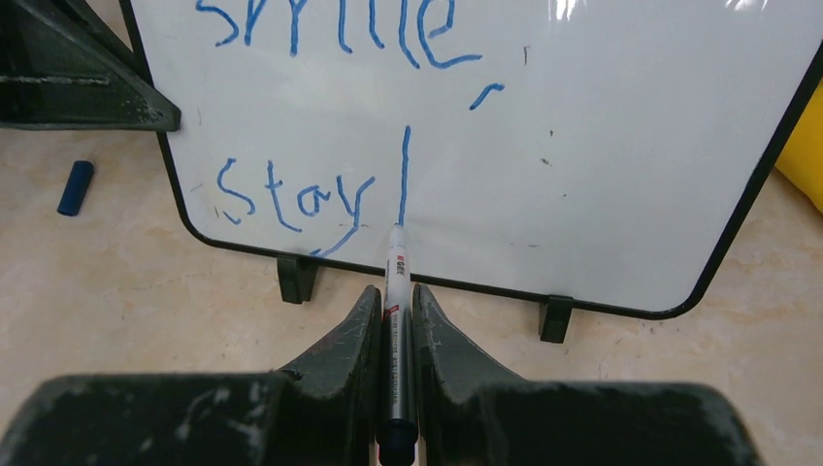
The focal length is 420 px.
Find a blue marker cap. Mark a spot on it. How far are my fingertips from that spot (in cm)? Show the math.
Where the fingertips would meet: pixel (400, 293), depth ≈ 14.9 cm
Blue marker cap: pixel (81, 174), depth ≈ 30.7 cm
Forward = object depth - fingertip depth = 30.7 - 14.9 = 15.8 cm
Right of the fingertips ≈ -24.2 cm
Down from the fingertips ≈ -6.6 cm
Total distance = sqrt(forward^2 + right^2 + down^2) = sqrt(15.8^2 + (-24.2)^2 + (-6.6)^2) = 29.6 cm
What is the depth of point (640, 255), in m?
0.22
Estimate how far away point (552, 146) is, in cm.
20.1
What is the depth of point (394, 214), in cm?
23.7
